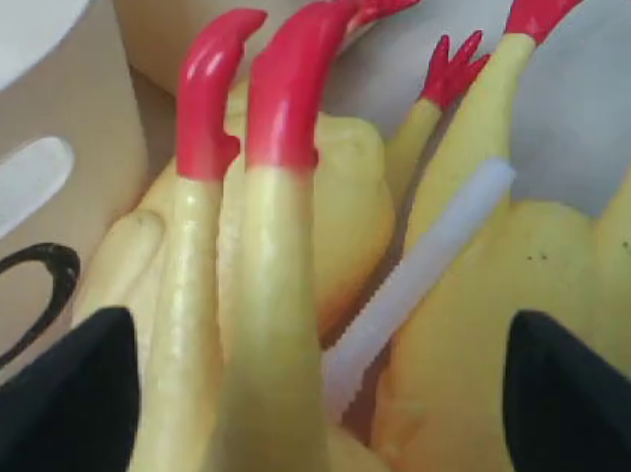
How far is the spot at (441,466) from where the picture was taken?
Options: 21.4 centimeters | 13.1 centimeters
21.4 centimeters

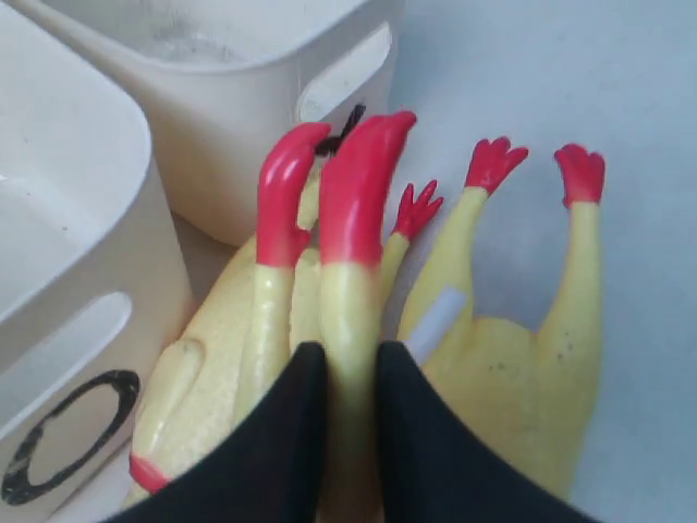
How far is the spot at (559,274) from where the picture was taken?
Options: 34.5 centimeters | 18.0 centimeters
34.5 centimeters

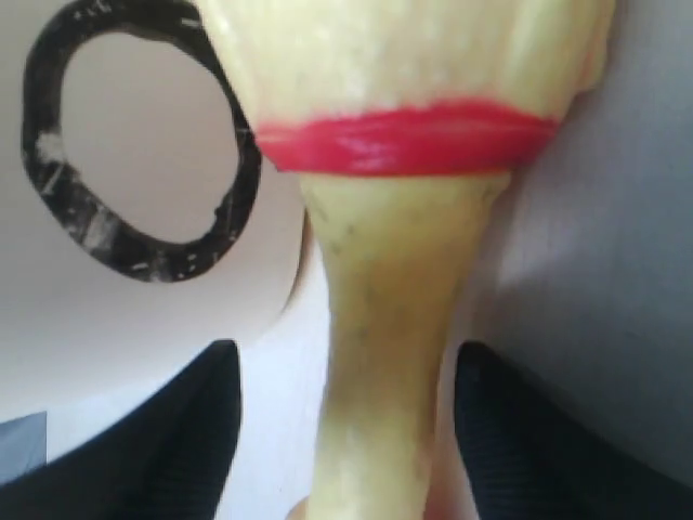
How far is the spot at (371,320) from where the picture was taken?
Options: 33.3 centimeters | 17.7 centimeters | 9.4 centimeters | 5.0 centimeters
9.4 centimeters

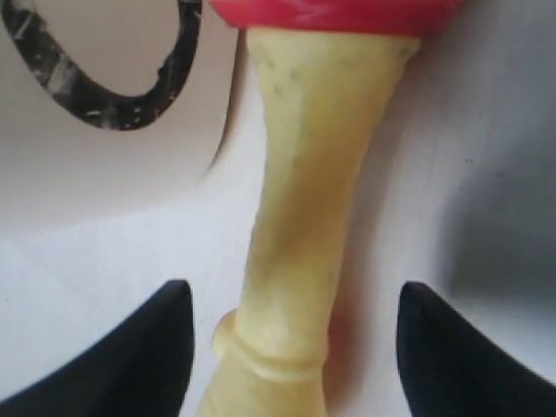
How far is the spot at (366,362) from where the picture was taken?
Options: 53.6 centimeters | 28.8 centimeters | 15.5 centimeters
15.5 centimeters

